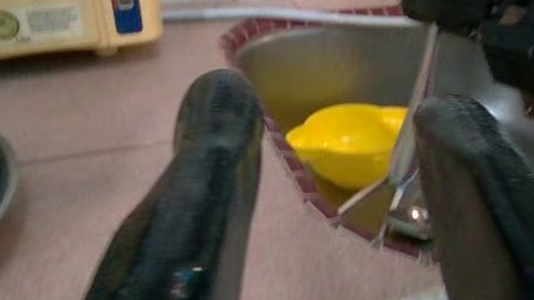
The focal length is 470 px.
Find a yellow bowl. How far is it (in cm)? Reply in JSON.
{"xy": [345, 141], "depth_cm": 48.4}
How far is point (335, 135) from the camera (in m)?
0.485
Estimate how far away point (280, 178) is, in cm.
24.4
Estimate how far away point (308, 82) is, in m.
0.495
